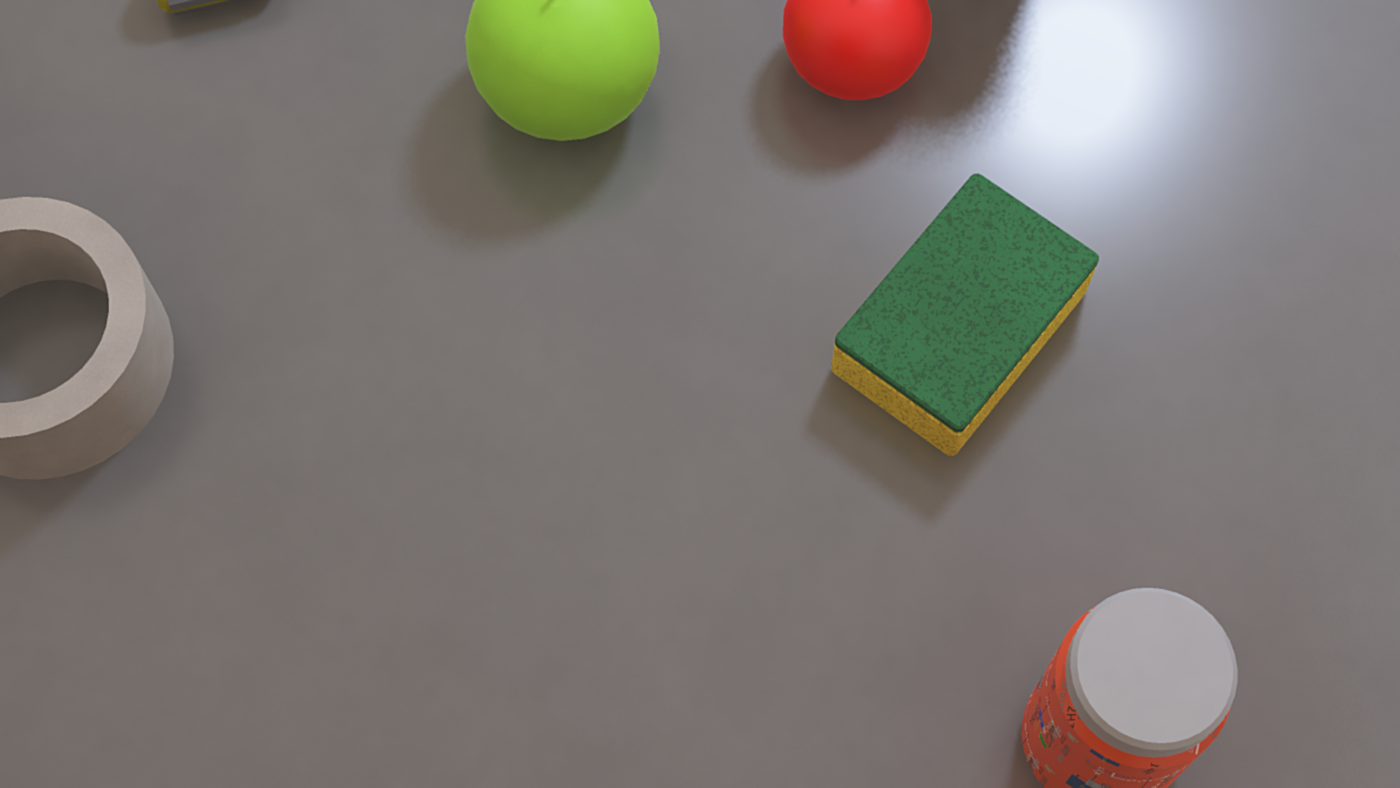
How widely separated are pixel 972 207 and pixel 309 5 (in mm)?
314

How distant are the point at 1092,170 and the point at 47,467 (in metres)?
0.457

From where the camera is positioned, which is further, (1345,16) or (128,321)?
(1345,16)

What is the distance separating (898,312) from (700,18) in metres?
0.182

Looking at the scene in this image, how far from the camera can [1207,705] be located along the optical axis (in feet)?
2.345

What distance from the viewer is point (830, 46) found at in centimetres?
88.4

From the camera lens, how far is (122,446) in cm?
86.8

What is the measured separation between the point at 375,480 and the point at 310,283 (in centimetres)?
9.5

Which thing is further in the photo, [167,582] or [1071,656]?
[167,582]

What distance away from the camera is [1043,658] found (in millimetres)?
835

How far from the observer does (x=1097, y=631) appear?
725 millimetres

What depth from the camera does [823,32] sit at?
0.884 m

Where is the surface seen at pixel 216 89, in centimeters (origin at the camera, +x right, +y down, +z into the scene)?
(-21.4, -13.5, 93.3)

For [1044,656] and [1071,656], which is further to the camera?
[1044,656]

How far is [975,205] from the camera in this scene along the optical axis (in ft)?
2.864

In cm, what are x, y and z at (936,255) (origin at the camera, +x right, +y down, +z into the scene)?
(9.7, -5.7, 86.4)

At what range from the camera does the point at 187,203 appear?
0.912 meters
